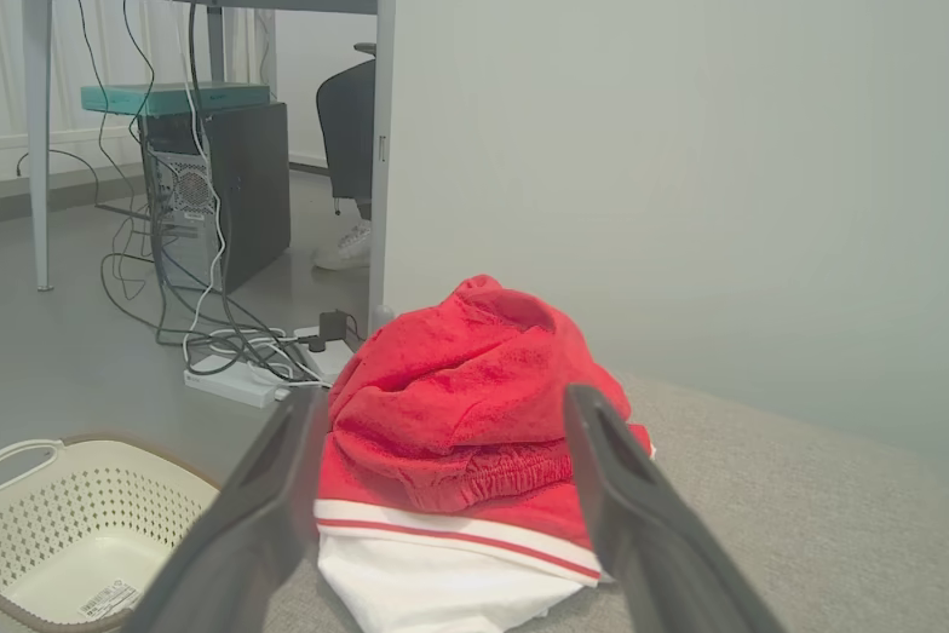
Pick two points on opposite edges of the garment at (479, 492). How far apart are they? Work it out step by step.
Physical span ~ 17.2 cm
Edges: (355, 356), (572, 593)
Span in pixels = sqrt((572 - 355)**2 + (593 - 356)**2) = 321 px
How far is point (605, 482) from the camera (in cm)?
8.2
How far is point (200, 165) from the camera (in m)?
1.381
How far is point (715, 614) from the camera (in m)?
0.062
